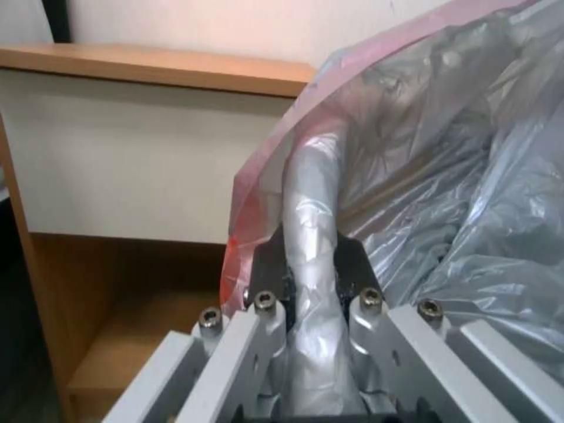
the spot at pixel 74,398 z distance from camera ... 0.47 m
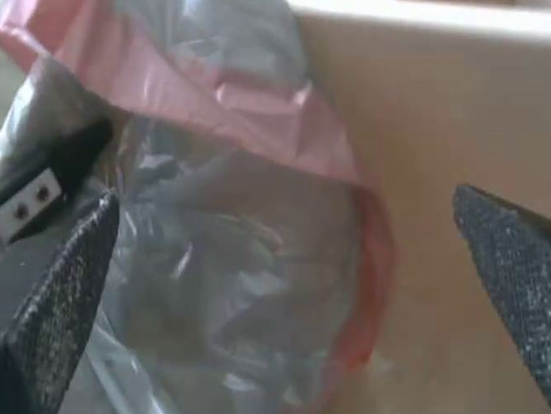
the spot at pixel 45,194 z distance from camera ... 0.15 m
